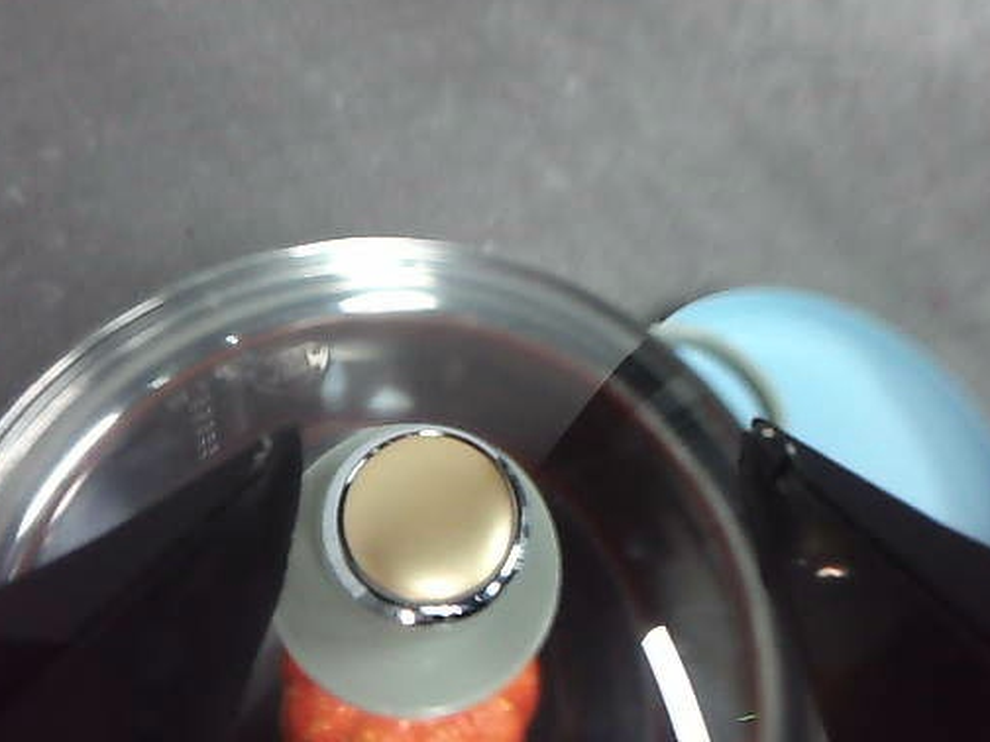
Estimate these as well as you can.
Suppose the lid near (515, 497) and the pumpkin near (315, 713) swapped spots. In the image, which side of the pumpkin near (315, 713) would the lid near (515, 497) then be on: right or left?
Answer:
left
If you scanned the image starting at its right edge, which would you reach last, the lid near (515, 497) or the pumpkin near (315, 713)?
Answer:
the pumpkin
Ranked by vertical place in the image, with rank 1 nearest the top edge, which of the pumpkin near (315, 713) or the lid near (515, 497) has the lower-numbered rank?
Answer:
the lid
